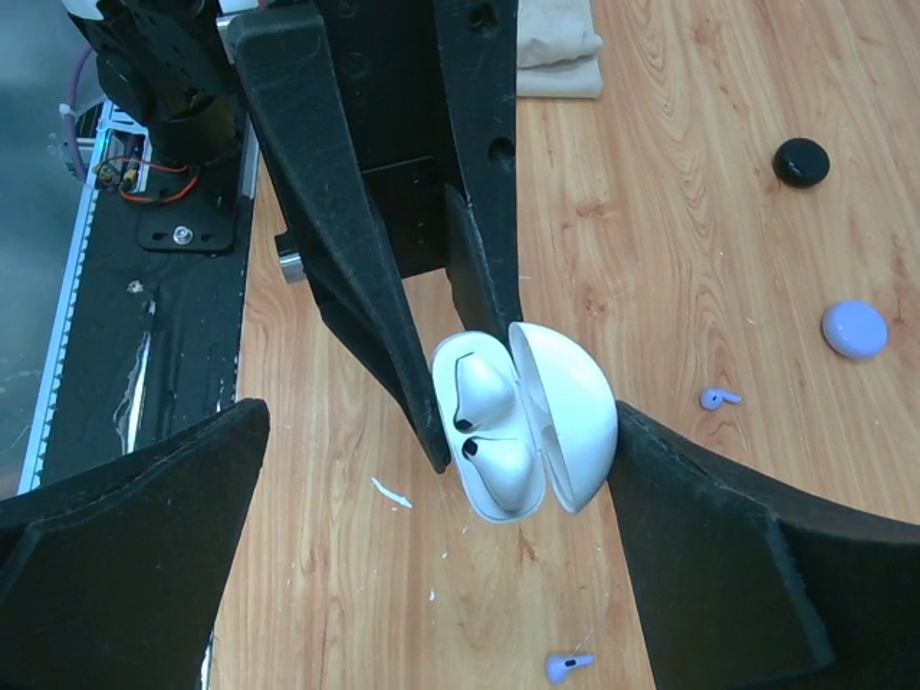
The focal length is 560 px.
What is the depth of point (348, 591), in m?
0.362
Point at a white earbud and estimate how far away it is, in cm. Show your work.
Location: (503, 460)
Endpoints: (488, 439), (527, 497)
Apparent size = √((527 - 488)² + (497 - 439)²) = 70 px
Physical size ≈ 1.7 cm
Depth = focal length · physical size / apparent size = 560 · 1.7 / 70 = 13.6 cm
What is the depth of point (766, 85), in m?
0.559
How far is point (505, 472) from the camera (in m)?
0.132
